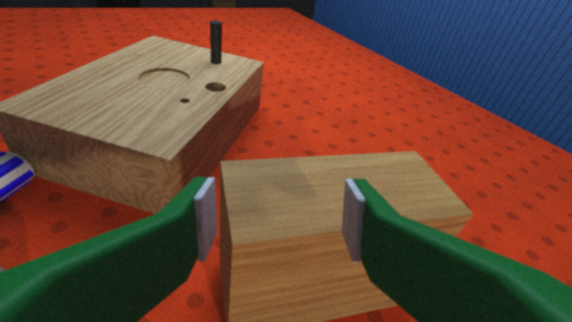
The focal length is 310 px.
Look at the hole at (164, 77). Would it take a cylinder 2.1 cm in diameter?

yes

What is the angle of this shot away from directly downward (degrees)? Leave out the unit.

52

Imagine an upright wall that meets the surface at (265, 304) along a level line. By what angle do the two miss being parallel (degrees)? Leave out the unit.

0

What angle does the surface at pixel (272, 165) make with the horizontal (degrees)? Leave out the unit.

0

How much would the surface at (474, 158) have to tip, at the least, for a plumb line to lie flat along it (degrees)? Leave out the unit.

90

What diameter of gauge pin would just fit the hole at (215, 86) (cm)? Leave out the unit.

1.9

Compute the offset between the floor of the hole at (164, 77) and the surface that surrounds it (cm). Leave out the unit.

0.3

